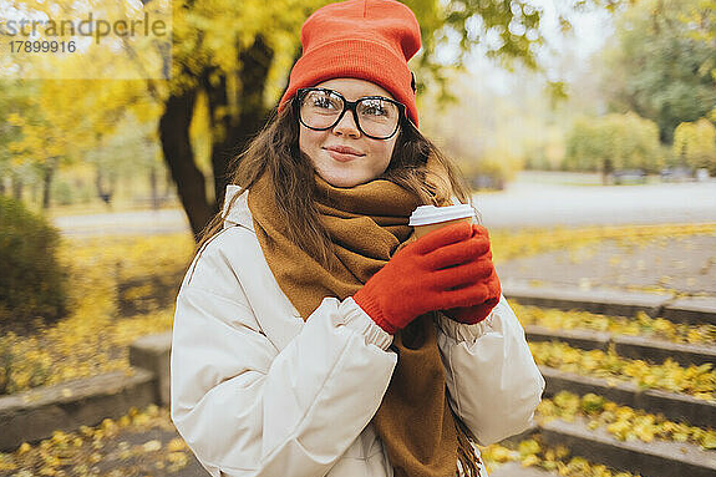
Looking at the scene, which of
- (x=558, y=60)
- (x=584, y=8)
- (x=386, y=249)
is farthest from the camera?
(x=558, y=60)

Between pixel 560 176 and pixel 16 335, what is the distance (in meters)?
6.30

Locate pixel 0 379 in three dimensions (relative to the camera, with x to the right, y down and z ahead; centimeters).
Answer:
(-236, 93, 359)

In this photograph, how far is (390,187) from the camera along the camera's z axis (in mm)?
1428

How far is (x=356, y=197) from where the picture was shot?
54.9 inches

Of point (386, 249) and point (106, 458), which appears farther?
point (106, 458)

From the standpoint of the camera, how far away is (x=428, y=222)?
1.17 meters

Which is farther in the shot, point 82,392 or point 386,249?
point 82,392

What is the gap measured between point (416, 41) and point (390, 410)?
1.06 m

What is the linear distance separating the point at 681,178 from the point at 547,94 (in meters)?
3.17

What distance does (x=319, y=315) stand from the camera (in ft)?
3.76

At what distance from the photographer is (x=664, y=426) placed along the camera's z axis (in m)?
3.27

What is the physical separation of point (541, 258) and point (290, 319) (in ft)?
19.5

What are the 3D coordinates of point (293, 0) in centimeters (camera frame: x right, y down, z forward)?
(-53, -196, 447)

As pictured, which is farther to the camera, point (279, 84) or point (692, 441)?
point (279, 84)

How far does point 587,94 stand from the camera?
6464mm

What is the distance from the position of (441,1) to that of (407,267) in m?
6.77

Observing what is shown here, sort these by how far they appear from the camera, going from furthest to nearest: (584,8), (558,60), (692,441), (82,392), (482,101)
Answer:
1. (482,101)
2. (558,60)
3. (584,8)
4. (82,392)
5. (692,441)

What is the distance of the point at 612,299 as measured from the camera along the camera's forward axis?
4374 mm

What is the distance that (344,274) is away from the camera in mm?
1341

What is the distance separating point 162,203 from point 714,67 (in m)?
7.73

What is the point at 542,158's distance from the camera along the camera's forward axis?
778cm

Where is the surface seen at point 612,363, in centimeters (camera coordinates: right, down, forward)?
(178, 87, 381)
